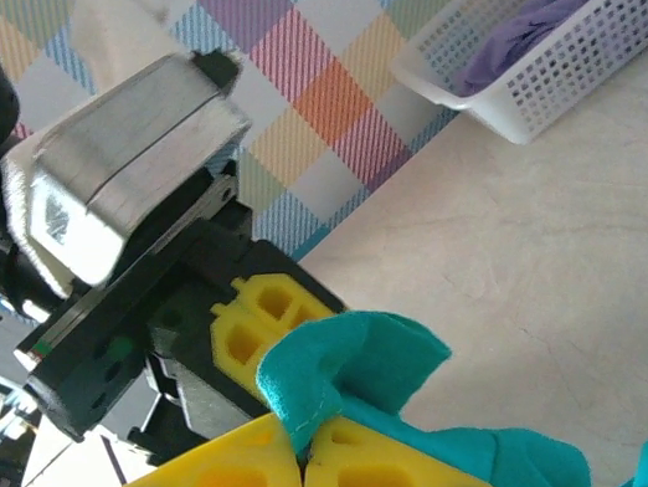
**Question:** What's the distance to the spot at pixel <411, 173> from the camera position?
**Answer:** I'd estimate 26.5 inches.

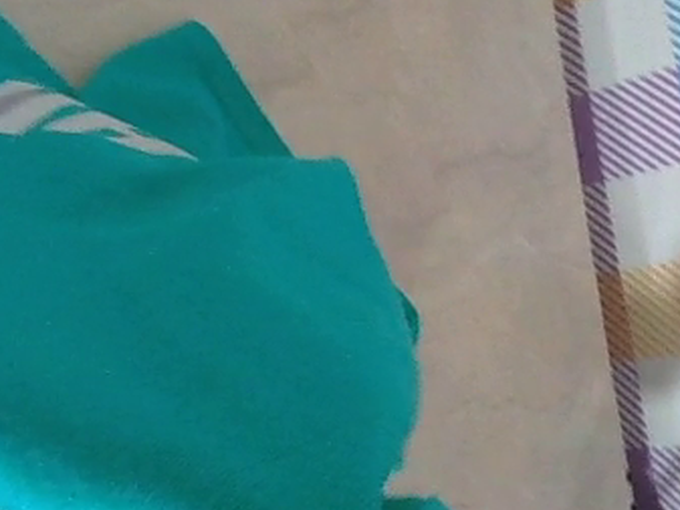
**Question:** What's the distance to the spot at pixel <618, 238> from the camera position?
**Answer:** I'd estimate 29.2 inches.

